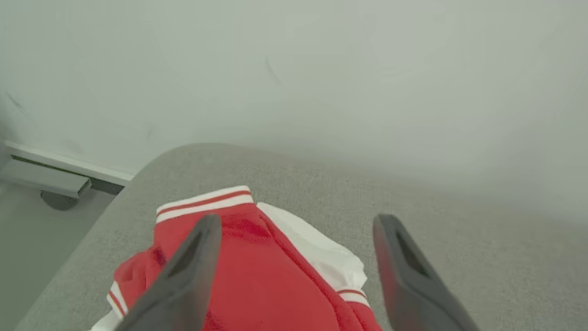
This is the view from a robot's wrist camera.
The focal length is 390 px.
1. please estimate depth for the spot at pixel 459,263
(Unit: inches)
About 12.7 in.
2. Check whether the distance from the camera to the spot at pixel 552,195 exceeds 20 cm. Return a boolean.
True
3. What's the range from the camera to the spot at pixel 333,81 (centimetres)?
About 50.0 cm.
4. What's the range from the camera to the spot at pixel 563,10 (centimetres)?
About 39.2 cm.
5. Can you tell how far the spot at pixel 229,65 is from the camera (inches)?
About 20.5 in.
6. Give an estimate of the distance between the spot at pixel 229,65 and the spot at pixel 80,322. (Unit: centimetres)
About 36.0 cm.
